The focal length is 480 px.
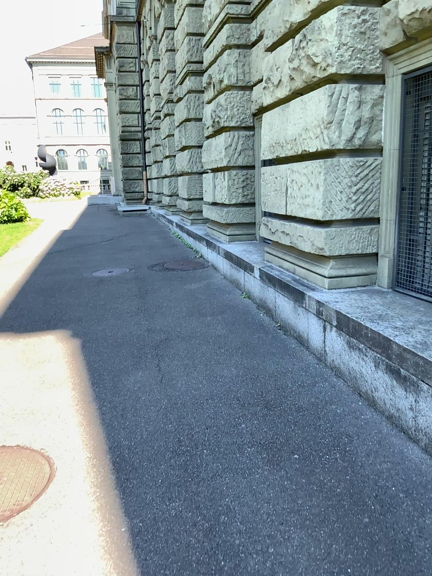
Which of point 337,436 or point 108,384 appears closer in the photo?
point 337,436

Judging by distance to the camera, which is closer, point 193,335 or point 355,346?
point 355,346

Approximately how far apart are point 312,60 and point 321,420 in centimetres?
262

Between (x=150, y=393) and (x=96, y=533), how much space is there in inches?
49.4

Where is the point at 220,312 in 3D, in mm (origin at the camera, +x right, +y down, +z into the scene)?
(54, 310, 4781)

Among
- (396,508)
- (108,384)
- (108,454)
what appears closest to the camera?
(396,508)

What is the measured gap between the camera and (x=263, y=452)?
2441 mm

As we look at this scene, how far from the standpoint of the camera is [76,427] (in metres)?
2.79

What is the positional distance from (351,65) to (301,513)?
9.62 feet

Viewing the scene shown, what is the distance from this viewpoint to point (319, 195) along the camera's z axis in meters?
3.62

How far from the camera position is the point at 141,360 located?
3768mm

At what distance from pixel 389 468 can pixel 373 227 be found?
1944mm

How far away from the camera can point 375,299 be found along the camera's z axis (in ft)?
11.0

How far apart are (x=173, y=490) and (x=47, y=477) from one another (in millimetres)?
640

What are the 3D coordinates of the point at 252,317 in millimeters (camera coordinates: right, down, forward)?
(356, 343, 4625)

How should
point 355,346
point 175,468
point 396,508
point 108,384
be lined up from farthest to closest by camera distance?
point 108,384 → point 355,346 → point 175,468 → point 396,508

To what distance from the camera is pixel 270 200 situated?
456 centimetres

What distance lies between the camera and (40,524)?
2.02m

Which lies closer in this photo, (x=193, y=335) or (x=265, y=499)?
(x=265, y=499)

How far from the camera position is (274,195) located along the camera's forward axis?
4.45 metres

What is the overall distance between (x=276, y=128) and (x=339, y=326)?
198 cm

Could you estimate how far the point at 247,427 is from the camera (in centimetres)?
269

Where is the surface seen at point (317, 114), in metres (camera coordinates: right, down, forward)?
(0.78, -1.28, 3.67)
